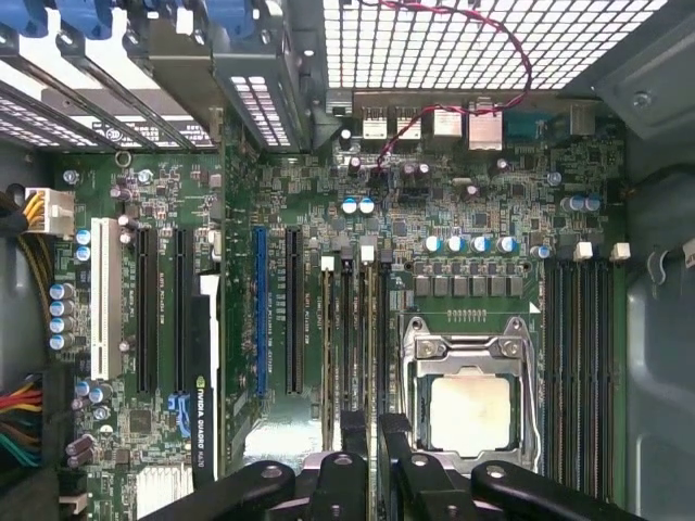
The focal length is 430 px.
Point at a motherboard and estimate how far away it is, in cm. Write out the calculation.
Pixel: (264, 290)
Opposite edges: (62, 325), (623, 306)
Size in pixels = √((623 - 62)² + (325 - 306)²) = 561 px
Actual size ≈ 31.2 cm
Depth = focal length · actual size / size in pixels = 430 · 31.2 / 561 = 23.9 cm
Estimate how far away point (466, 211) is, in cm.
24.1
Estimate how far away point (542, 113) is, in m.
0.227
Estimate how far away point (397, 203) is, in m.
0.240
